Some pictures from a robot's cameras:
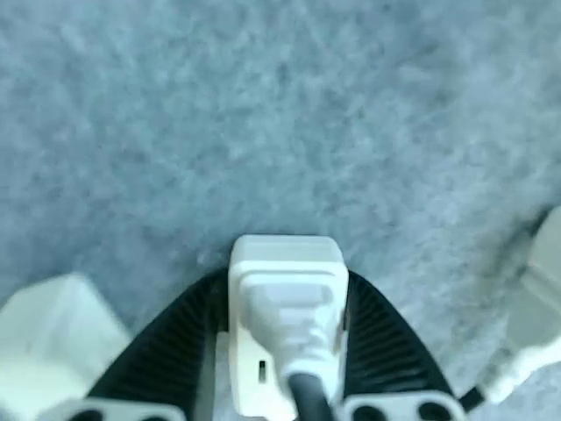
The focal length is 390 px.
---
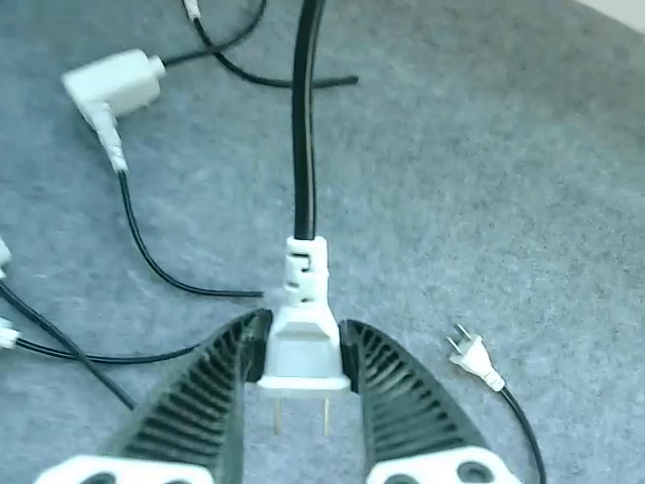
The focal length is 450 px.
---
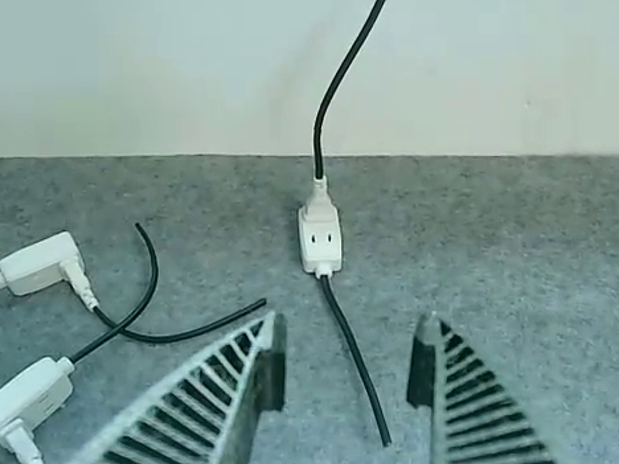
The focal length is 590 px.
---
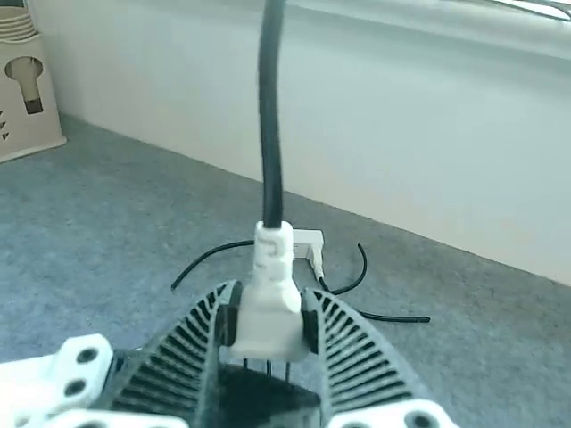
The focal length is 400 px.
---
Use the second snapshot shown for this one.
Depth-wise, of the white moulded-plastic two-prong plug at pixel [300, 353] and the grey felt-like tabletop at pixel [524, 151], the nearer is the white moulded-plastic two-prong plug.
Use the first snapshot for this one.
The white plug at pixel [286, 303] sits 91 millimetres from the camera.
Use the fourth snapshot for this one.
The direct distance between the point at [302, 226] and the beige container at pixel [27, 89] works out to 432 millimetres.
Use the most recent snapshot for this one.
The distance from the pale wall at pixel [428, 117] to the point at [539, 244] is 194 millimetres.
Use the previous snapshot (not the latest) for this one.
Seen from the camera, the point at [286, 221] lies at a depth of 493 millimetres.
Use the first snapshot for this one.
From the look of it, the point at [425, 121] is 101 millimetres from the camera.
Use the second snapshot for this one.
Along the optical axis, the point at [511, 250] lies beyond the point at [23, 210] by 67 millimetres.
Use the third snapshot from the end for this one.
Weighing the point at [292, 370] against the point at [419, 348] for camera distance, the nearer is the point at [292, 370].
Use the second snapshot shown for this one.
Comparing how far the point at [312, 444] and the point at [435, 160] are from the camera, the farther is the point at [435, 160].
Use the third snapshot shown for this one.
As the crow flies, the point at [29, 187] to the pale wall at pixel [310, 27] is 271 millimetres.
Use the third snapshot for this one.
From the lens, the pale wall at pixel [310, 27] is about 444 millimetres away.
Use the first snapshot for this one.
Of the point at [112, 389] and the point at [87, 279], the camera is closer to the point at [112, 389].
